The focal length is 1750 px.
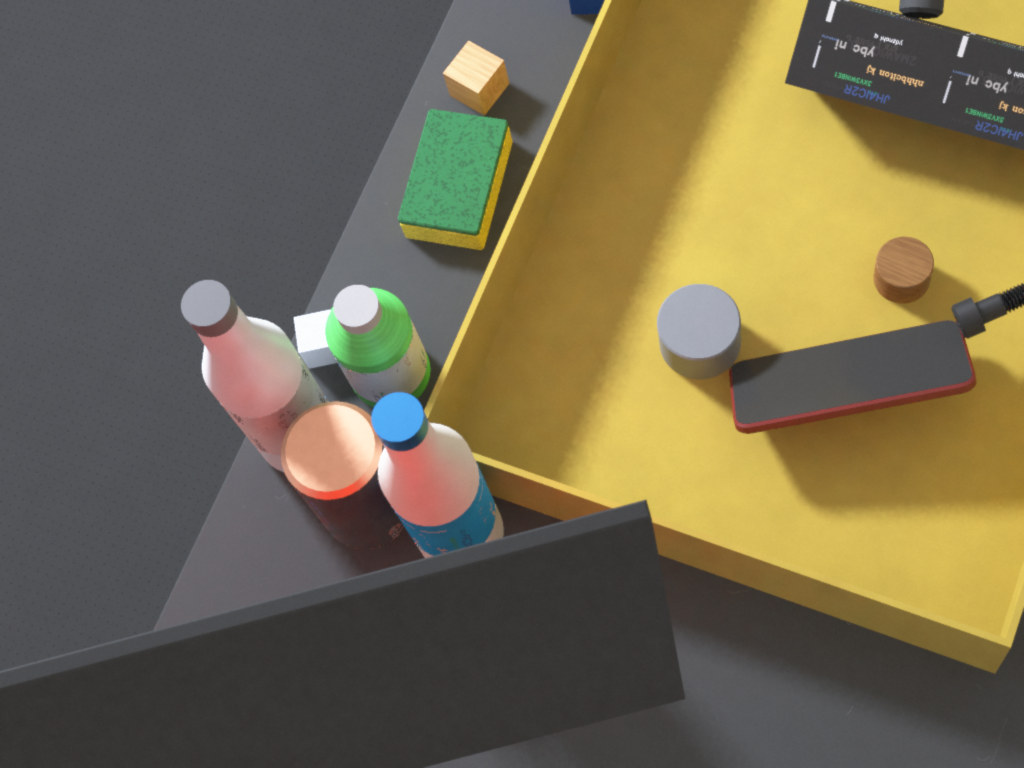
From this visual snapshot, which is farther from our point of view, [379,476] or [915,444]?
[915,444]

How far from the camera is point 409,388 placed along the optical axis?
1227mm

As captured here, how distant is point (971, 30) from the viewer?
4.252 feet

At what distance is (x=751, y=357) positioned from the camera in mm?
1225

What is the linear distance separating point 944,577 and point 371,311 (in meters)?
0.415

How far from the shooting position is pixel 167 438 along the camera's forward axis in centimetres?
218.9

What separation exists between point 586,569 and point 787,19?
71.4cm

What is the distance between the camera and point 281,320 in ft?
7.312

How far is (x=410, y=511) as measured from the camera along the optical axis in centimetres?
107.0

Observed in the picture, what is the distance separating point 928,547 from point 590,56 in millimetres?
418

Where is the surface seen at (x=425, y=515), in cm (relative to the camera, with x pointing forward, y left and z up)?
(107.1, 5.3, -8.0)

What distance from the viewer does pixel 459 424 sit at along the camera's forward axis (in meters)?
1.235

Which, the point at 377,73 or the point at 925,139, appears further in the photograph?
the point at 377,73

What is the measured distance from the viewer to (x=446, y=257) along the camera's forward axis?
4.222ft

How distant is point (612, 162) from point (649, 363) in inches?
6.42

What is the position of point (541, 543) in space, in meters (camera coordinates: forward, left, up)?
(0.681, -0.011, -0.062)

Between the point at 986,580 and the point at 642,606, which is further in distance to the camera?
the point at 986,580
